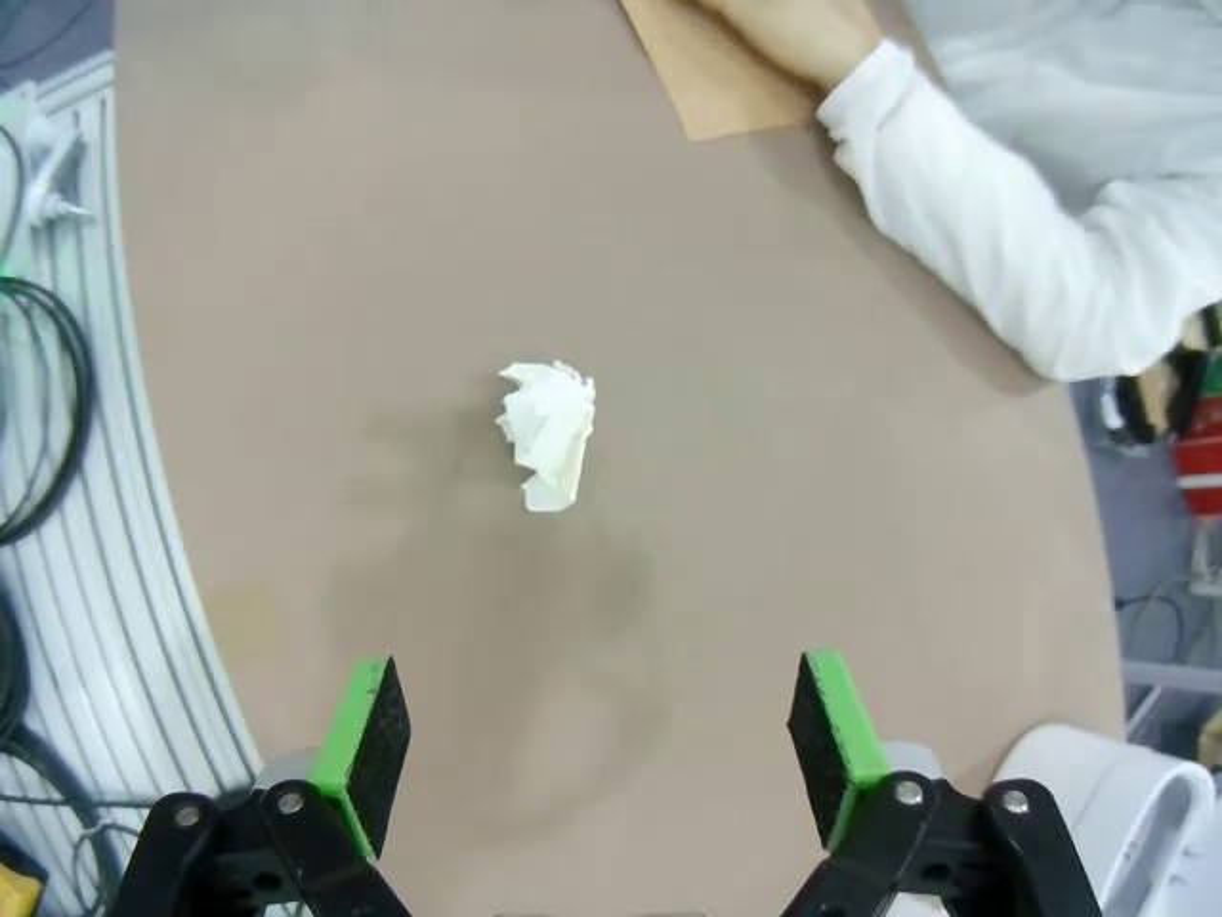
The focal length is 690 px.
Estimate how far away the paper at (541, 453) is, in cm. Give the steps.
True size ≈ 7.5 cm
Edge pixels: (537, 511), (549, 364)
Apparent size = √((549 − 537)² + (511 − 364)²) = 147 px
Distance from the camera = focal length × true size / apparent size = 690 × 7.5 / 147 = 35.2 cm
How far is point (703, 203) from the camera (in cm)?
39.1
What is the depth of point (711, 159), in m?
0.394
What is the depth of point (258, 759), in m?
0.435
